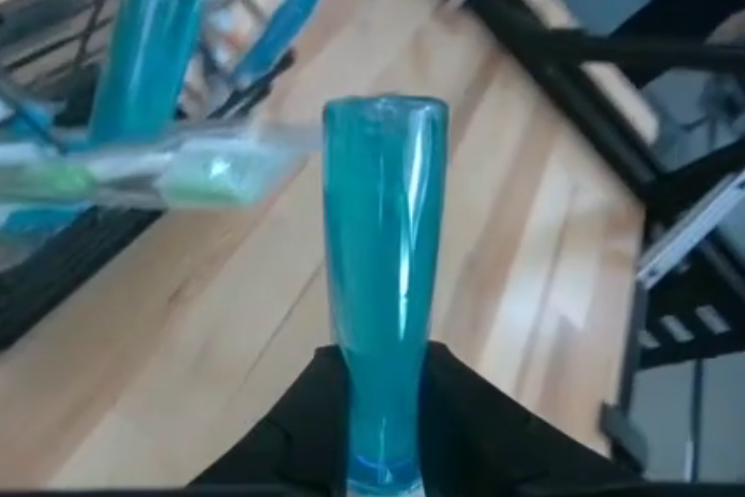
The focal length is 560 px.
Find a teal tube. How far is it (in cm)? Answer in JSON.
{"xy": [383, 130], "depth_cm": 8.6}
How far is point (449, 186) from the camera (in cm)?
43.4
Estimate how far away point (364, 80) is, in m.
0.423
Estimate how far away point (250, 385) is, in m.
0.287
